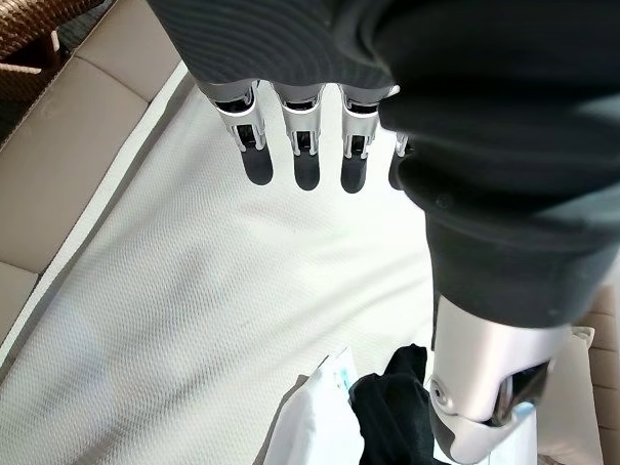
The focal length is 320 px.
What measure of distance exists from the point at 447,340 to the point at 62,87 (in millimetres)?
412

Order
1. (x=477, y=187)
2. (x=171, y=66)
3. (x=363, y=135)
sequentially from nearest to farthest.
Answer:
(x=477, y=187), (x=363, y=135), (x=171, y=66)

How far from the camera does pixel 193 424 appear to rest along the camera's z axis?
0.23m

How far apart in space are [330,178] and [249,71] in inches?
10.43

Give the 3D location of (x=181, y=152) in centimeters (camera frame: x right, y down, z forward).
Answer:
(-12.2, -7.6, 32.3)

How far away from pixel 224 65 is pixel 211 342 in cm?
22.2

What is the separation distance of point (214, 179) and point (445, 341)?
283 millimetres

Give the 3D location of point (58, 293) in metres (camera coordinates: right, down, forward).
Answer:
(-0.226, 0.056, 0.302)

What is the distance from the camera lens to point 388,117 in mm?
64

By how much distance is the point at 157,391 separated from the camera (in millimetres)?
241

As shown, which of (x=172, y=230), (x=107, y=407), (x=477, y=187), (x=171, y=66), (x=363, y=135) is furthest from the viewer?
(x=171, y=66)

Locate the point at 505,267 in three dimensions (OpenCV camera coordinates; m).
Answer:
(0.042, 0.008, 0.066)

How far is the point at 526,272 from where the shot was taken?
0.212 ft

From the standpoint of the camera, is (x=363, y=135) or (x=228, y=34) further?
(x=363, y=135)

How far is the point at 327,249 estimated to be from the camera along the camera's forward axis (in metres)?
0.32

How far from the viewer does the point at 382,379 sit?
12.88 inches

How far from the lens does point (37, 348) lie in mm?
280

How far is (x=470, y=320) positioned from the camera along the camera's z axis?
80 millimetres

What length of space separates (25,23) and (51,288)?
0.25 m

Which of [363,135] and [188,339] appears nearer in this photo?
[363,135]

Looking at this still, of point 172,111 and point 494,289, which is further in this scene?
point 172,111

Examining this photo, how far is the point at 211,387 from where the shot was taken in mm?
242

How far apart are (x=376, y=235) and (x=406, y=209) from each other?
0.288 feet
